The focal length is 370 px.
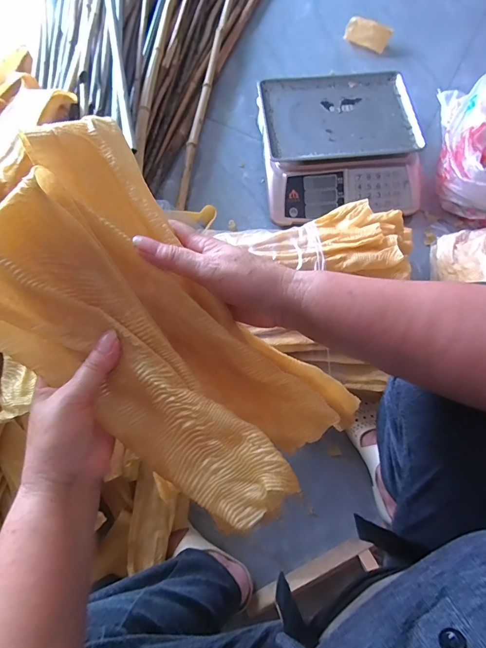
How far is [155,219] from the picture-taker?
11.86 inches

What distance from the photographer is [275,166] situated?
813mm

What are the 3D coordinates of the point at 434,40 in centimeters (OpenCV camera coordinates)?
(53.5, -79.0, 103.3)

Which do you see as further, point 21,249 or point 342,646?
point 21,249

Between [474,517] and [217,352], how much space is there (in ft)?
0.903

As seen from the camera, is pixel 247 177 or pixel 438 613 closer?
pixel 438 613

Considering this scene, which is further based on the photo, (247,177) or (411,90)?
(411,90)

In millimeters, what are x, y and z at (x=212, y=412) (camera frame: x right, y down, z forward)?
(-24, 69, 288)

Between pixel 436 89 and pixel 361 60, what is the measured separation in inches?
8.57

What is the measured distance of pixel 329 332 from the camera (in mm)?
291

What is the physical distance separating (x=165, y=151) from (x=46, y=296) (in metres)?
0.724

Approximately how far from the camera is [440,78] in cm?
100.6

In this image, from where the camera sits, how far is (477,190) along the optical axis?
2.443 feet

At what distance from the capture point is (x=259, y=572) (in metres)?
0.645

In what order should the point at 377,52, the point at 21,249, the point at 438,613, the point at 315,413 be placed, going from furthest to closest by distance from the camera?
the point at 377,52
the point at 315,413
the point at 21,249
the point at 438,613

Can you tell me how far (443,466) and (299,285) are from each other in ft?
0.744

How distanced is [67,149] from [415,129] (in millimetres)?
776

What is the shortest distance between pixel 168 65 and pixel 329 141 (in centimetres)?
44.4

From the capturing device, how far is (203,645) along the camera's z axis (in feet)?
1.157

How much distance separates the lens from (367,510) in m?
0.662

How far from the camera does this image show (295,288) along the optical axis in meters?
0.288

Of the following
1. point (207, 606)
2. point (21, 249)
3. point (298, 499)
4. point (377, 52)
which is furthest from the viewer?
point (377, 52)

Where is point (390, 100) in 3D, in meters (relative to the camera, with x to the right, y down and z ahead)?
(0.338, -0.513, 0.849)
